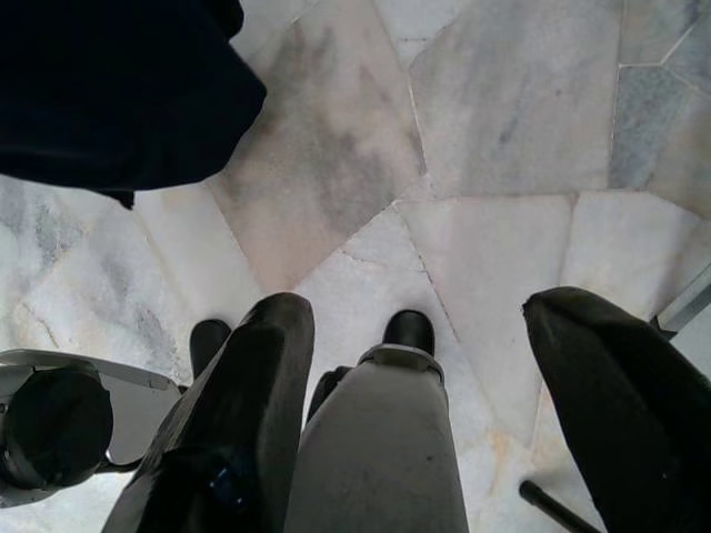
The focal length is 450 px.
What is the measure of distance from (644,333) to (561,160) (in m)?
0.594

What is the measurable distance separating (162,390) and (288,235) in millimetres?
302

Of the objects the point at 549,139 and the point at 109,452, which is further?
the point at 549,139

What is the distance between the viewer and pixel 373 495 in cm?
13.7

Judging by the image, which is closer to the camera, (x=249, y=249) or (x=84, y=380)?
(x=84, y=380)

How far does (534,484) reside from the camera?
1.887ft

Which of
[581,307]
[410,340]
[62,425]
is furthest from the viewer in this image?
[410,340]

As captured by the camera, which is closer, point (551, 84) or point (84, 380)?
point (84, 380)

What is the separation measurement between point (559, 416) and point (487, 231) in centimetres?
54.0

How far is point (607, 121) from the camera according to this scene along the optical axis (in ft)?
1.949

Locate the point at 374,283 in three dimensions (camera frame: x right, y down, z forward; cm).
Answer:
(2.5, 3.4, 62.9)

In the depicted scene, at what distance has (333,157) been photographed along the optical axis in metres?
0.635

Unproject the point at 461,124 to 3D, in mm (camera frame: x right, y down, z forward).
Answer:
(143, -185, 614)

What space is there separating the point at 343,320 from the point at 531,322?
541 mm

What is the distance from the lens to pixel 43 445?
0.925 feet

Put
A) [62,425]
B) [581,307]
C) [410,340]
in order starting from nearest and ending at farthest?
[581,307] → [62,425] → [410,340]

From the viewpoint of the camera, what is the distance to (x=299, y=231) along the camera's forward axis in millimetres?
642

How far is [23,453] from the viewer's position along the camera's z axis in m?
0.272

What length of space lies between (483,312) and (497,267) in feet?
0.212

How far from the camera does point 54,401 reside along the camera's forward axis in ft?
0.967

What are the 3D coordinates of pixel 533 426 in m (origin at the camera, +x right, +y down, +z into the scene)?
(0.238, 0.226, 0.601)

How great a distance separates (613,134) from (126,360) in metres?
0.767

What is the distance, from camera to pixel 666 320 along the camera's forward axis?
0.565m
